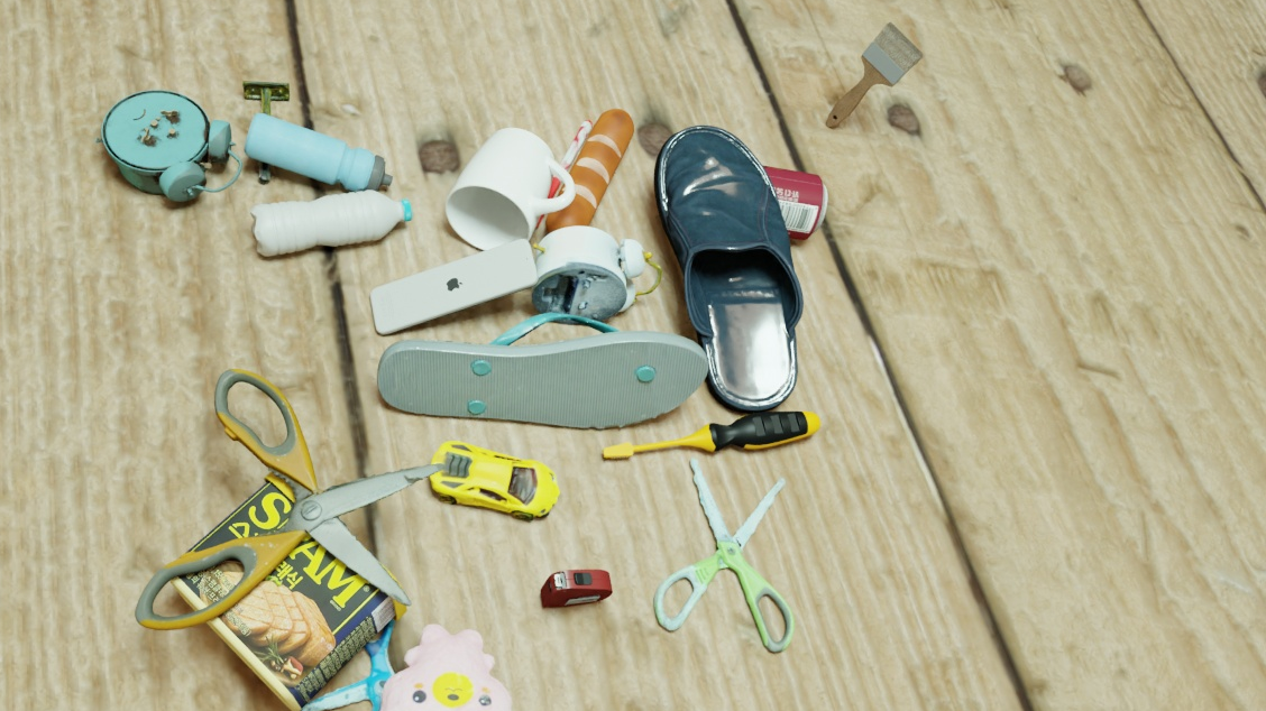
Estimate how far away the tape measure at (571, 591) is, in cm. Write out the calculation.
Edges: (540, 591), (611, 583)
True span across the view ≈ 5.4 cm
Span in pixels = √((611 - 540)² + (591 - 583)²) = 71 px
Focal length ≈ 1030 px
Distance = focal length × true span / span in pixels = 1030 × 5.4 / 71 = 78.3 cm
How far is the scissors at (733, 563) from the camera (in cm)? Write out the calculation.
Edges: (779, 479), (778, 652)
True span across the view ≈ 14.1 cm
Span in pixels = √((779 - 778)² + (652 - 479)²) = 173 px
Distance = focal length × true span / span in pixels = 1030 × 14.1 / 173 = 83.9 cm
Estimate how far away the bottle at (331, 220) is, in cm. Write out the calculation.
Edges: (252, 232), (411, 210)
True span across the view ≈ 14.0 cm
Span in pixels = √((411 - 252)² + (232 - 210)²) = 161 px
Distance = focal length × true span / span in pixels = 1030 × 14.0 / 161 = 89.6 cm
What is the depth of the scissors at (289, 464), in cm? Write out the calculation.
Edges: (249, 371), (156, 629)
True span across the view ≈ 19.1 cm
Span in pixels = √((249 - 156)² + (629 - 371)²) = 274 px
Distance = focal length × true span / span in pixels = 1030 × 19.1 / 274 = 71.8 cm
